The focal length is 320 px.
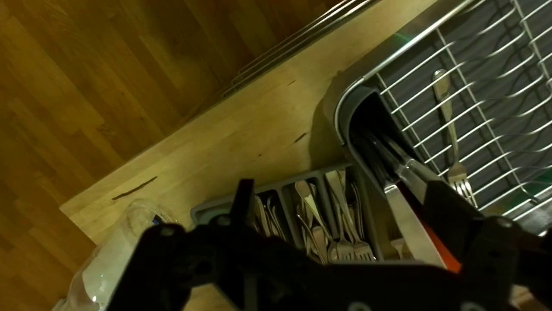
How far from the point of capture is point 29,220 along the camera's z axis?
153.7cm

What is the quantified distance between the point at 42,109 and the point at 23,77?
0.139 metres

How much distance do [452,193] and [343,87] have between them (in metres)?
0.221

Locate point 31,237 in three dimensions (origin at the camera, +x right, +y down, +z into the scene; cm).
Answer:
(-122.5, 40.0, 157.2)

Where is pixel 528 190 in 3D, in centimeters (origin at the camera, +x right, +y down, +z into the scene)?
(36.6, 5.0, 46.3)

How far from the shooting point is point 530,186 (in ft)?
1.519

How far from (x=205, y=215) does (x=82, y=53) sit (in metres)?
1.144

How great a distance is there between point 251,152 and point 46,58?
1245 millimetres

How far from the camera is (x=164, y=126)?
1380 mm

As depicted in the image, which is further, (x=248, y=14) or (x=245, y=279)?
(x=248, y=14)

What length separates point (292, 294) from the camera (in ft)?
0.256

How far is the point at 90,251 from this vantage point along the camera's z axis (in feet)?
5.272

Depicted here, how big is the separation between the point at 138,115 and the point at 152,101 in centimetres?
9.1

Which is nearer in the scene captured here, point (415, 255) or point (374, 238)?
point (415, 255)

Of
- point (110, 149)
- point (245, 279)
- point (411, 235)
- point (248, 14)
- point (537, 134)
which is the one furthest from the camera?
point (110, 149)

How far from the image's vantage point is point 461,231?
0.128m

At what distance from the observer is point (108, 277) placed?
363 millimetres

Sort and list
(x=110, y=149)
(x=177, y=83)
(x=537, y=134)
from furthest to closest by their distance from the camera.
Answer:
(x=110, y=149) > (x=177, y=83) > (x=537, y=134)

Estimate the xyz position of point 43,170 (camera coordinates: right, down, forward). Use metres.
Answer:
(-1.069, 0.064, 1.445)

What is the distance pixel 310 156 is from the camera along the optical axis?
1.581ft

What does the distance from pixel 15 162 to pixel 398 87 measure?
1.680 m

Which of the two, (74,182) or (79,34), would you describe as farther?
(74,182)

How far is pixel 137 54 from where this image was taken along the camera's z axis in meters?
1.266
